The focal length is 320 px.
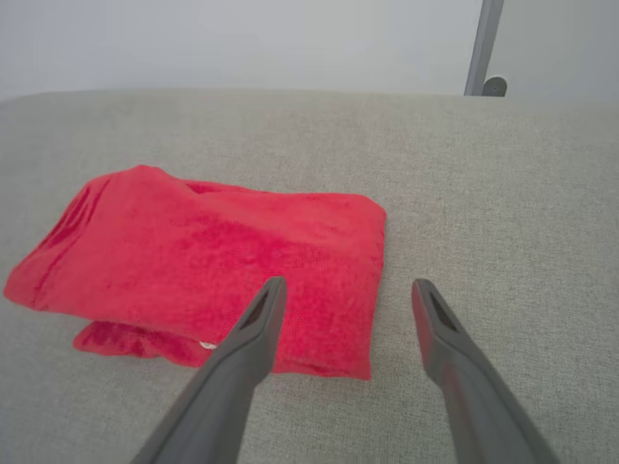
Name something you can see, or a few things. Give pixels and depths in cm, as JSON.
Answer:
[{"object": "garment", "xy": [210, 264], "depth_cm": 20.7}]

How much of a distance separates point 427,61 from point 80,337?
60.8 cm

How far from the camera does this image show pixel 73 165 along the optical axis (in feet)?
1.230

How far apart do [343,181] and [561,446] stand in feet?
0.773

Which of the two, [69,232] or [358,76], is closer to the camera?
[69,232]

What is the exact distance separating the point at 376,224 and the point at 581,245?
156 millimetres

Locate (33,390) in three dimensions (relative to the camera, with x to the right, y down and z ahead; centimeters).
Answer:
(-19.4, 11.2, 23.9)

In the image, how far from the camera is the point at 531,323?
191mm

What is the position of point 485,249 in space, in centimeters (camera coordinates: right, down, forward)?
(13.1, 1.3, 22.7)

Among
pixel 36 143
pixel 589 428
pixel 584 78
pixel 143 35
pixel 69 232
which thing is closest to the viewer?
pixel 589 428

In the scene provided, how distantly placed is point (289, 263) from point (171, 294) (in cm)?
7.3

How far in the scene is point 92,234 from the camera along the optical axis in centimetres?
23.3

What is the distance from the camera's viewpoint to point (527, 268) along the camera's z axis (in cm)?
21.3

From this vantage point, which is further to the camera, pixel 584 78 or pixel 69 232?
pixel 584 78

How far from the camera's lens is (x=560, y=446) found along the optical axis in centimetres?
15.4

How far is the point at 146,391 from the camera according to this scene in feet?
0.721

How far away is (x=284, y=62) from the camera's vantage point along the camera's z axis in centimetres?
63.5

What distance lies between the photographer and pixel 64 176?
36.5 centimetres
